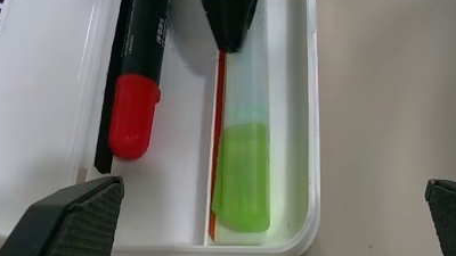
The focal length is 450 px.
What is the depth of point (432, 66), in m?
0.181
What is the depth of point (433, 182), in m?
0.101
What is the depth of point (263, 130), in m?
0.155
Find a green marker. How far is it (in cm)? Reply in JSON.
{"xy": [245, 160], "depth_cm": 15.0}
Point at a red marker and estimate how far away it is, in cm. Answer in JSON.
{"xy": [143, 33], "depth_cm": 16.5}
